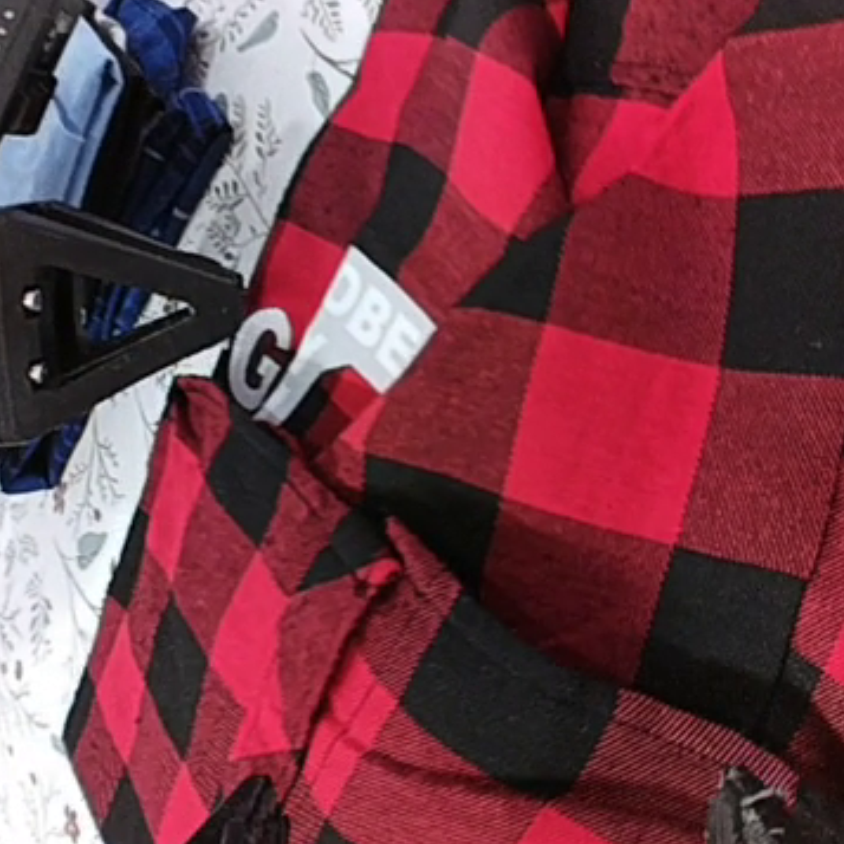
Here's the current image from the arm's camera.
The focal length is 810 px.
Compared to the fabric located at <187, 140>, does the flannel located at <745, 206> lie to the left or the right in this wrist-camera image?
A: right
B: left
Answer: A
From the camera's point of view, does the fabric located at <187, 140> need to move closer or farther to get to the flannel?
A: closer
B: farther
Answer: A
